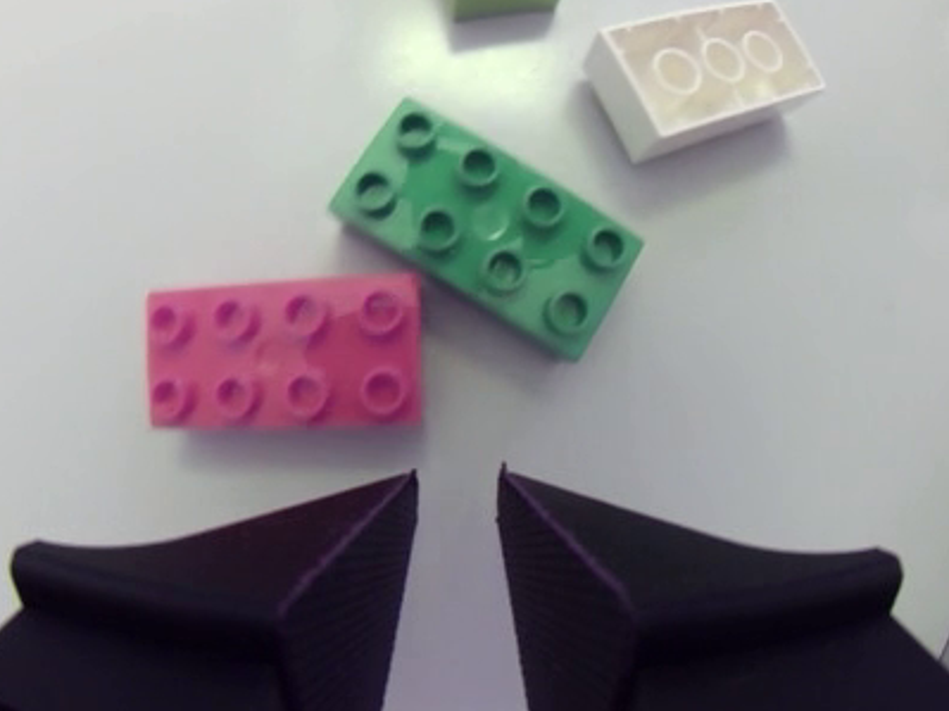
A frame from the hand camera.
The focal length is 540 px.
1. How much is the width of the large red brick at pixel <284, 353>?
A) 3.0 centimetres
B) 1.5 centimetres
A
2. Not the pixel distance, the real one: how far is the large green brick at pixel <488, 224> from the large red brick at pixel <284, 353>?
A) 1.1 centimetres
B) 5.0 centimetres
C) 2.3 centimetres
D) 0.5 centimetres
B
